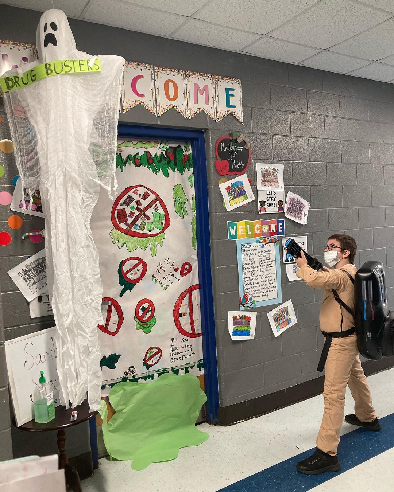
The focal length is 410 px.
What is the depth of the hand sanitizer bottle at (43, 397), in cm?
203.3
